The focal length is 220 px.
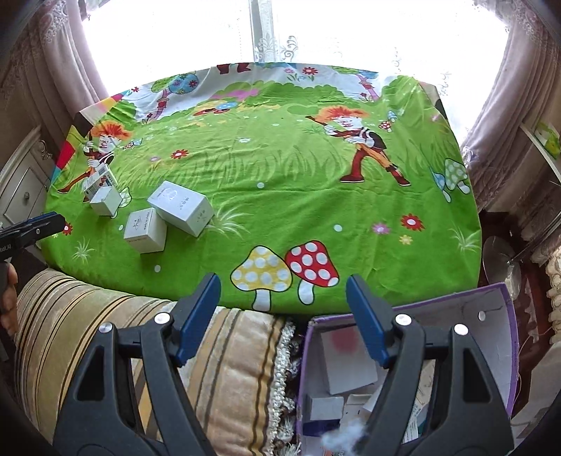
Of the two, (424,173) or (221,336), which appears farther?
(424,173)

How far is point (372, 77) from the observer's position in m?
0.499

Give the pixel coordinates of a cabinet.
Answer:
[25,189]

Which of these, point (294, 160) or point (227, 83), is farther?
point (227, 83)

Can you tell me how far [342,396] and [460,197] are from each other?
32.8cm

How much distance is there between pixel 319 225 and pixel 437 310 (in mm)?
195

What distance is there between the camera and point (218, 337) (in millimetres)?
153

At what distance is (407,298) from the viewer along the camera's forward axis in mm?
196

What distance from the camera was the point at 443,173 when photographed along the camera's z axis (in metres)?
0.280

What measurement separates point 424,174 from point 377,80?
1.235 ft

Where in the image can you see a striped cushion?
(58, 327)

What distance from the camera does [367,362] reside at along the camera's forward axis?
0.705 feet

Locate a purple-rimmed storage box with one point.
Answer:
(456, 312)

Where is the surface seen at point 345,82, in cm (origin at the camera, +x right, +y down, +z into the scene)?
(17.0, -37.3, 49.3)

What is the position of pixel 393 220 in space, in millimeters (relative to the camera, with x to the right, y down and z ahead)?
(143, 4, 257)

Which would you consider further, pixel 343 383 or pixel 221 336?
pixel 343 383

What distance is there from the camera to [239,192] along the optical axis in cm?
29.4

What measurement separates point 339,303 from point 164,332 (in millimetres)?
177

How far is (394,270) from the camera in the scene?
21.7 cm

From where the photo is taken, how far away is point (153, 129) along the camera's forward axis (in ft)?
1.445
